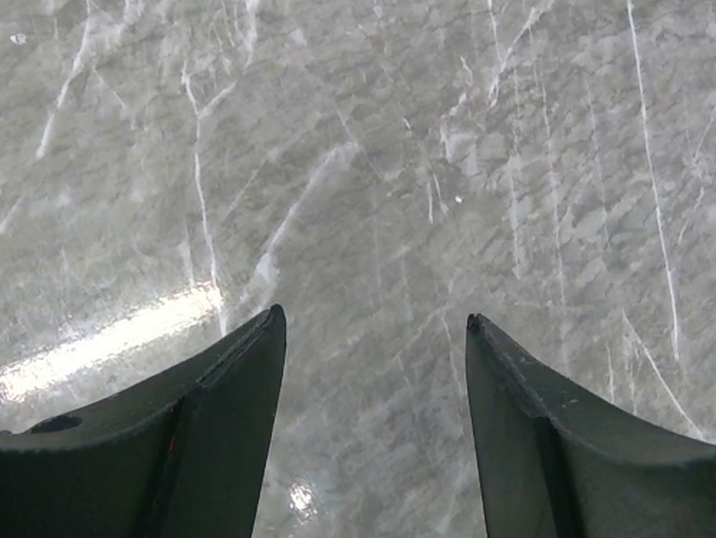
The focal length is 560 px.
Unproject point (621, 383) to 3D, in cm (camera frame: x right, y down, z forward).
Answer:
(16.3, 7.1, 33.7)

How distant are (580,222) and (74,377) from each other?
0.985ft

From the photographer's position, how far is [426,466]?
1.023 ft

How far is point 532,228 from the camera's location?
0.34 metres

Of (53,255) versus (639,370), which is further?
(639,370)

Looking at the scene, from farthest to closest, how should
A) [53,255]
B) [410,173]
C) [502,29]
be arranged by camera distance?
[502,29], [410,173], [53,255]

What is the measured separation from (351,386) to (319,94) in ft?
0.56

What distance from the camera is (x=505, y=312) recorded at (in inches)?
13.05

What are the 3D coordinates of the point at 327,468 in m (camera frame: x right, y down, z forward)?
(-0.016, 0.106, 0.303)

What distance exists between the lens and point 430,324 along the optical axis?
323 millimetres

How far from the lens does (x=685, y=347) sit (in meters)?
0.35

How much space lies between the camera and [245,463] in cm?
11.8

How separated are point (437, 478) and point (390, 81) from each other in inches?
9.20

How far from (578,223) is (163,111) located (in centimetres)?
25.6

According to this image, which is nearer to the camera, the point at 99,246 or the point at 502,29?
the point at 99,246

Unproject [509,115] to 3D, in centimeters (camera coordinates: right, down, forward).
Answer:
(9.7, -9.7, 35.0)

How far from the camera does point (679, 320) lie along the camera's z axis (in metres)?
0.35

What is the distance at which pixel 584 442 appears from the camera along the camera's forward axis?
6.7 cm

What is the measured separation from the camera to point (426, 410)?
0.32m

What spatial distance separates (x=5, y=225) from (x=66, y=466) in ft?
0.94

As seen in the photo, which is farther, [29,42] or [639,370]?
[639,370]

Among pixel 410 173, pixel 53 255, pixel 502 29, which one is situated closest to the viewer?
pixel 53 255

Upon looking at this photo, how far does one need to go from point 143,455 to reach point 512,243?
11.62 inches
